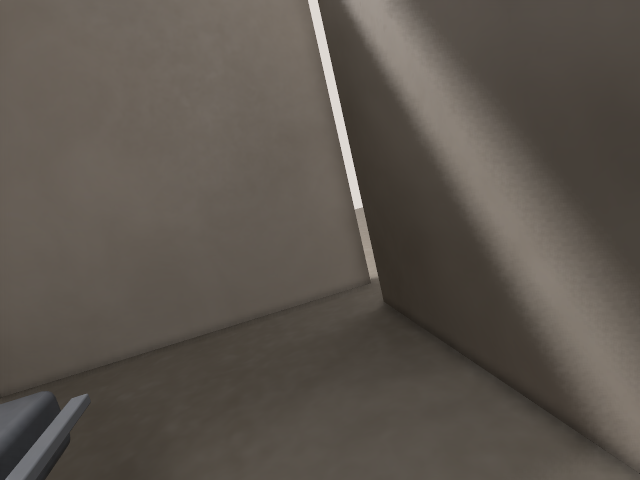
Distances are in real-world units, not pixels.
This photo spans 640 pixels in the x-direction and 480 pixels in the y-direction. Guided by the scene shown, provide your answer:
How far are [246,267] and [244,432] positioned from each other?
752 mm

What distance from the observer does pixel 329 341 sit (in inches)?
44.33

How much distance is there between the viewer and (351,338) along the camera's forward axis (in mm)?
1110

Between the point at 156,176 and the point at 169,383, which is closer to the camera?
the point at 169,383

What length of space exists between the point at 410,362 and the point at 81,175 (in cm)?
125.6

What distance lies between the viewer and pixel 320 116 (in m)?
1.468

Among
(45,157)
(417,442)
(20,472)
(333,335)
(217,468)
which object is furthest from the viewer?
(45,157)

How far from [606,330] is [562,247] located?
120 mm

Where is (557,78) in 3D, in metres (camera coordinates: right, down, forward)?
(0.298, -0.203, 0.459)

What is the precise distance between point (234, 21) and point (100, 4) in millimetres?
448

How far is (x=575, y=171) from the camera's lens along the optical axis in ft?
1.539

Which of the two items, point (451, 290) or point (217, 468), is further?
point (451, 290)

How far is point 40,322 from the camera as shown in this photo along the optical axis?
4.312 ft

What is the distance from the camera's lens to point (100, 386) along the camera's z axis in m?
1.202

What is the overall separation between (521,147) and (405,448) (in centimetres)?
53.2

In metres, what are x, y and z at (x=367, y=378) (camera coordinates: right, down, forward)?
(0.114, 0.333, 0.879)

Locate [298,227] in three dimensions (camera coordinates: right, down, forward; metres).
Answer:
(-0.088, -0.051, 1.494)

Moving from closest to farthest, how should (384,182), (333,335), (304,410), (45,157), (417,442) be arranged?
(417,442) → (304,410) → (384,182) → (333,335) → (45,157)

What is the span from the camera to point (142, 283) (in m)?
1.380

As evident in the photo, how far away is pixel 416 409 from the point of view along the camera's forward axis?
730mm

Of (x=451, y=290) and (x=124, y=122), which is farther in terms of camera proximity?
(x=124, y=122)

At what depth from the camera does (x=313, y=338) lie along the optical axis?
1.175 meters

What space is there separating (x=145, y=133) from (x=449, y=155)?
110.0cm
